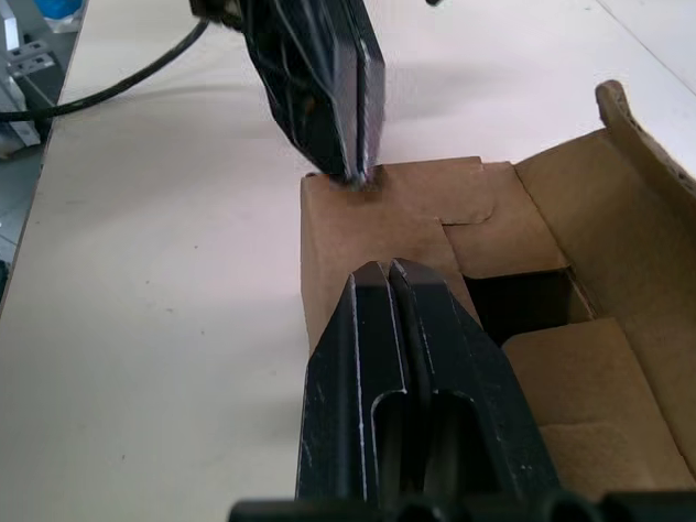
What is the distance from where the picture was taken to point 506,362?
6.8cm

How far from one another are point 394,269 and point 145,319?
11.0 centimetres

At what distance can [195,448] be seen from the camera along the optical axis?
13.7 centimetres

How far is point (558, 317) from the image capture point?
119mm

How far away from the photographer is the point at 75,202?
0.636 ft

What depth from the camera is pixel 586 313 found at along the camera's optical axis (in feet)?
0.350

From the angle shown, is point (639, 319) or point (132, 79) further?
point (132, 79)

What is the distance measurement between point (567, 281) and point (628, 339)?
2.2cm

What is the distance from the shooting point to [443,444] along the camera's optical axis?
0.061m

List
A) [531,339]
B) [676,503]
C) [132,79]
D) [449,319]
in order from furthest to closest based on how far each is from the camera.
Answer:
1. [132,79]
2. [531,339]
3. [449,319]
4. [676,503]

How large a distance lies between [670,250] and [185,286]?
0.155 meters

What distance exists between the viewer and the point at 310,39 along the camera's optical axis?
0.094m

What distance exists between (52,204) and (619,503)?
223 millimetres

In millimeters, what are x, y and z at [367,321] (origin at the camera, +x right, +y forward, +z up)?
(3, 70, -10)

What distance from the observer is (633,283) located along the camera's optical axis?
9.7 cm

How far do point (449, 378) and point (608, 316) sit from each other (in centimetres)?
6.1

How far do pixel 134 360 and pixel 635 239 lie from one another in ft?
0.516

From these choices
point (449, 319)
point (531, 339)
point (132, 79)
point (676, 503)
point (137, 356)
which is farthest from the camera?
point (132, 79)

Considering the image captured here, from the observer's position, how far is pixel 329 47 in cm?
9.4

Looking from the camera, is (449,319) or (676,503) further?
(449,319)

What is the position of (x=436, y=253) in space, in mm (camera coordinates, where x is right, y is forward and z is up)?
(23, 113, 2)

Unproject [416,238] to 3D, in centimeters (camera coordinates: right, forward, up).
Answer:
(1.8, 11.4, 0.6)

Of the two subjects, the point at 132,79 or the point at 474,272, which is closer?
the point at 474,272
